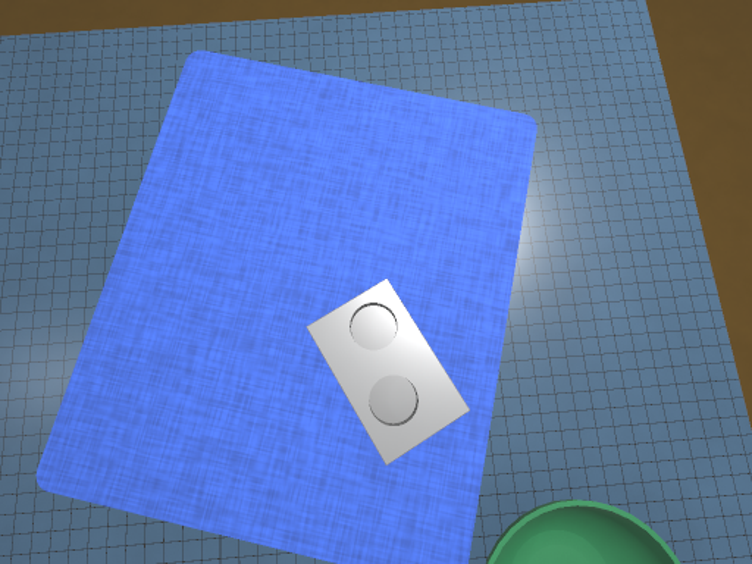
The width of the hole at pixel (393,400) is 0.028 m.
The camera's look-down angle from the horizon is 78 degrees.
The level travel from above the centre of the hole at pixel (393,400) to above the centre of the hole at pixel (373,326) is 0.044 m.
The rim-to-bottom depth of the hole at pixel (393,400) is 0.011 m.
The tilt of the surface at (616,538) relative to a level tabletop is 48 degrees.
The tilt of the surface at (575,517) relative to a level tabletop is 46 degrees.
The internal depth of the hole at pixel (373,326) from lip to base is 0.013 m.
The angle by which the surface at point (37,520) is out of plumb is 90 degrees.
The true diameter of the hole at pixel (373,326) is 0.028 m.
